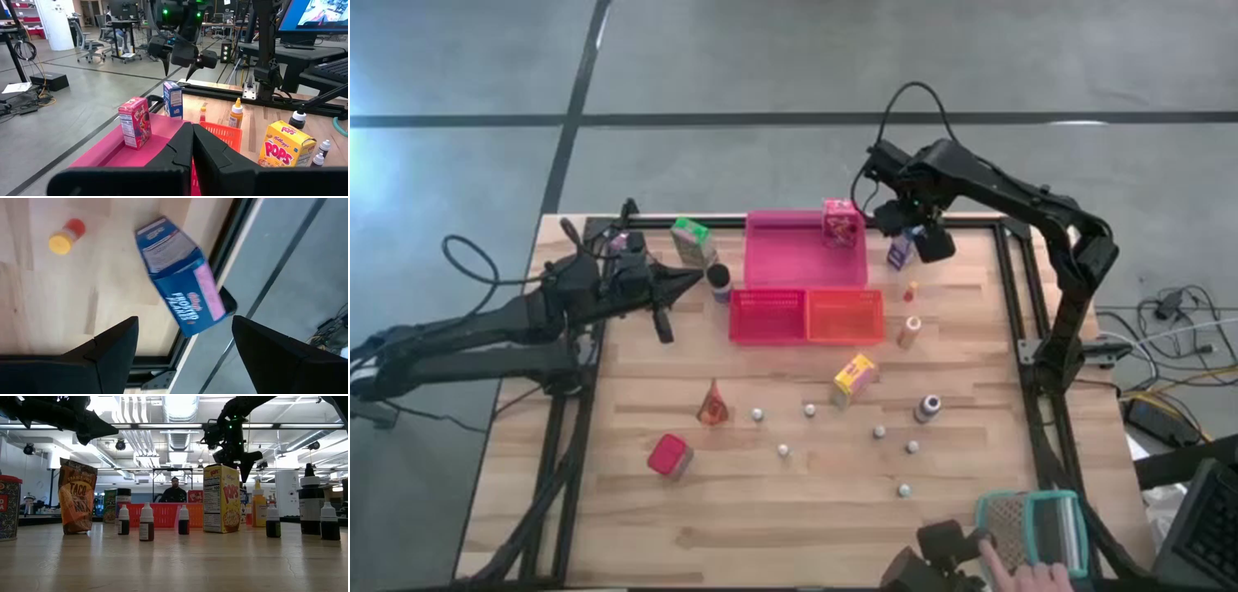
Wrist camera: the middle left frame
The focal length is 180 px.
Looking at this wrist-camera photo, should the end effector go up or down to be pointed right at the blue carton at pixel (182, 291)? Answer in a sentence.
In the wrist camera image, pointing straight at the blue carton at pixel (182, 291) requires the gripper to move up.

Forward gap along the tool axis between gripper tips and the blue carton at pixel (182, 291)? Answer in a sentence.
The approach depth from the fingertips to the blue carton at pixel (182, 291) is about 2cm.

